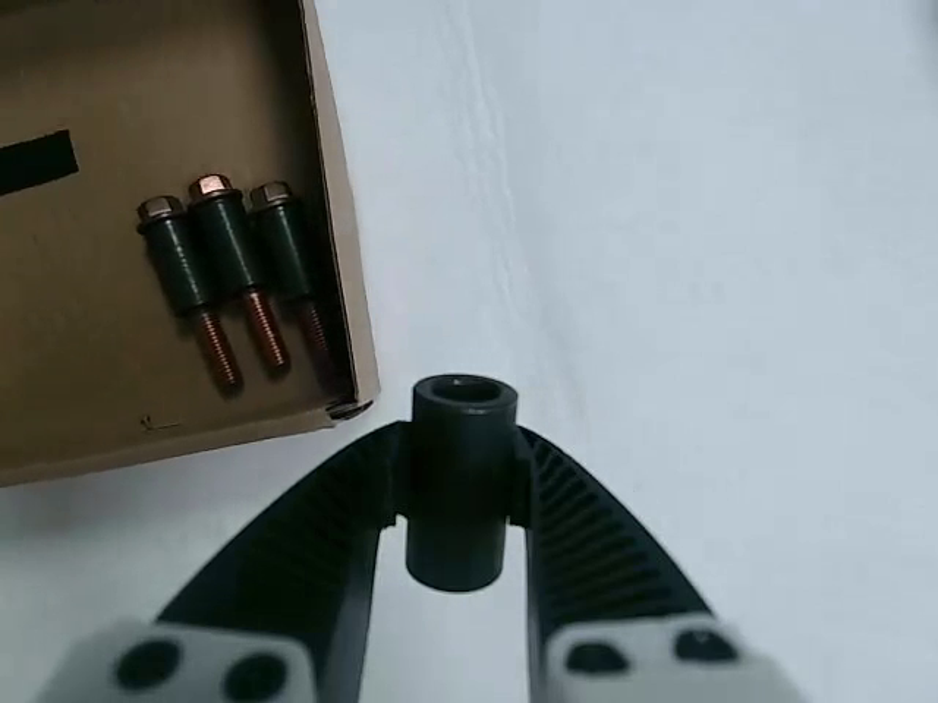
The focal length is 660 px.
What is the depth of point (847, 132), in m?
0.244
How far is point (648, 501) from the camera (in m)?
0.247
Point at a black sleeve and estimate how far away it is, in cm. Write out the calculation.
Pixel: (462, 485)
Edge pixels: (462, 375), (462, 592)
Span in the image = 592 − 375 = 217 px
Actual span ≈ 4.5 cm
Depth = focal length × actual span ÷ span in the image = 660 × 4.5 ÷ 217 = 13.7 cm
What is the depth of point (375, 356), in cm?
25.0
